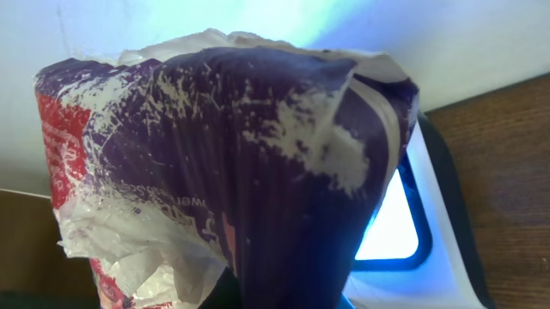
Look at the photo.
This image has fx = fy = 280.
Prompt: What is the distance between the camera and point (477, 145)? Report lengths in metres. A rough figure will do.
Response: Looks like 0.19 metres.

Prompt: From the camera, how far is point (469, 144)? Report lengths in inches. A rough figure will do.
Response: About 7 inches from the camera.

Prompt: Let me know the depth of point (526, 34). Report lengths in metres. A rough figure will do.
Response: Close to 0.16 metres.

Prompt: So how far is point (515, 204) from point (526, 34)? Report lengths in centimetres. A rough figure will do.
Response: Roughly 10 centimetres.

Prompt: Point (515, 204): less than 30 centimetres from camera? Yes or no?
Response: Yes

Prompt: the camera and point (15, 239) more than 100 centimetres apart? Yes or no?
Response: No

